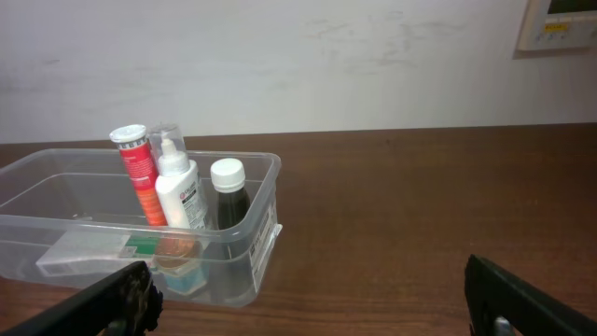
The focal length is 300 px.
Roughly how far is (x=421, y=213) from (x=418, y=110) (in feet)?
0.964

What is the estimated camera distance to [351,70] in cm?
57.6

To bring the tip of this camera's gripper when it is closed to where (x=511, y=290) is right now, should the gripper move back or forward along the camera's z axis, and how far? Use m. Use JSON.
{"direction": "back", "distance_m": 0.025}

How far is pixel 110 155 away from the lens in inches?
14.54

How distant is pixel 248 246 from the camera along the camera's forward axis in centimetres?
24.5

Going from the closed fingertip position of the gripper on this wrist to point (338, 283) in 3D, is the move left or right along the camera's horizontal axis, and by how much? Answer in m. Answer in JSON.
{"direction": "right", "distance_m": 0.042}

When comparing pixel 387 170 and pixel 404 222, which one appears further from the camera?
pixel 387 170

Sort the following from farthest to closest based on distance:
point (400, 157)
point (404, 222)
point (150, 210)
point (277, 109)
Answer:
point (277, 109)
point (400, 157)
point (404, 222)
point (150, 210)

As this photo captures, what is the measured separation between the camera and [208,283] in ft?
0.877

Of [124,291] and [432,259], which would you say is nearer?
[124,291]

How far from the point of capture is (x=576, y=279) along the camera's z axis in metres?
0.282

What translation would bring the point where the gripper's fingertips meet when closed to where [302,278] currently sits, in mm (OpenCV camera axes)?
(7, 77, 209)

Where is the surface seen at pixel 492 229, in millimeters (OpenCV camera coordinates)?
(227, 72, 348)

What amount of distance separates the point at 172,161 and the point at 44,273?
0.584 feet

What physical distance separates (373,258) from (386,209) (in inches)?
3.47

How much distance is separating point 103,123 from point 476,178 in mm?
728

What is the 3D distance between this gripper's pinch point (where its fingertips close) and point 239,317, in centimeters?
21.0

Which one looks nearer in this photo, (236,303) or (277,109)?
(236,303)

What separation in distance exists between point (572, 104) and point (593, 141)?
98 millimetres

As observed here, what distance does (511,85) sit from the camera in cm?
56.6

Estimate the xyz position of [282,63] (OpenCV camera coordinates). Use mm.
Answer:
(-26, -198, 577)

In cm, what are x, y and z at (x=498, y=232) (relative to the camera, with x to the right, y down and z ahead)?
(23.1, 7.5, 34.1)

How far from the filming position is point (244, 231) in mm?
229

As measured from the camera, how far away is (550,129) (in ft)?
1.871

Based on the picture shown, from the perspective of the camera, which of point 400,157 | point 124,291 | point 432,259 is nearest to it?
point 124,291

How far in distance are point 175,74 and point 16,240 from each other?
0.408 meters

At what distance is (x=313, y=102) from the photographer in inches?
24.02
